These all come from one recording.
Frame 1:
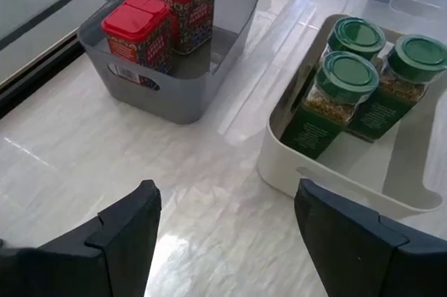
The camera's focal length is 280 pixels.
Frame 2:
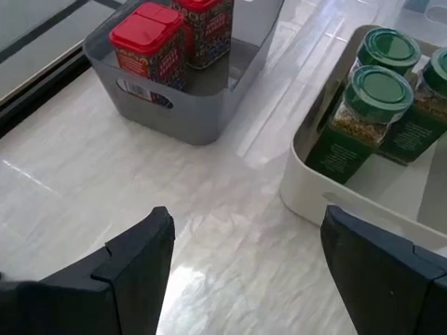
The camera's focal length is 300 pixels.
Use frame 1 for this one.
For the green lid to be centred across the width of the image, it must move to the left.
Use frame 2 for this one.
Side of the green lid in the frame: right.
